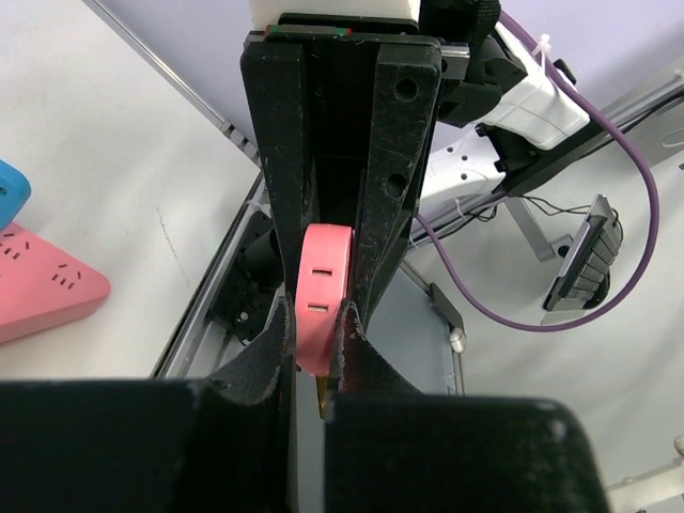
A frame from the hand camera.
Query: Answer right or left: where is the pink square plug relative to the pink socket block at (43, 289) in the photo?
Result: Right
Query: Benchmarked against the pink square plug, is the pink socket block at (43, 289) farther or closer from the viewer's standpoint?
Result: Farther
